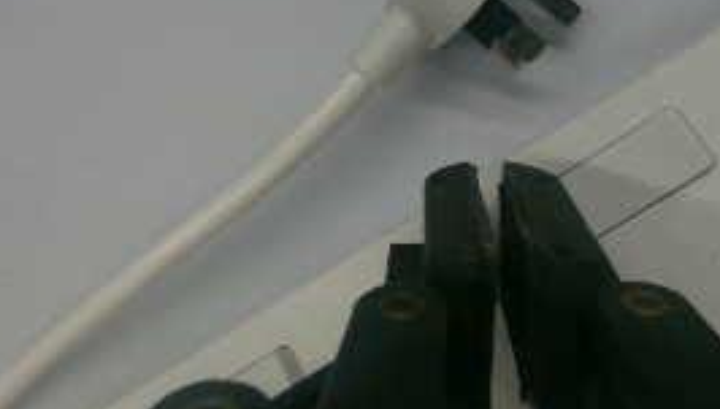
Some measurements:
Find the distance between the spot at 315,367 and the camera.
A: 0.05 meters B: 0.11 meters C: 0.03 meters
B
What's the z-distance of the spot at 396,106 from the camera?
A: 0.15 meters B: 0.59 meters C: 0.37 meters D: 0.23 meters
A
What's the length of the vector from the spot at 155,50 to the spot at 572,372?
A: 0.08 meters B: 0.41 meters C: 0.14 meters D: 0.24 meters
C
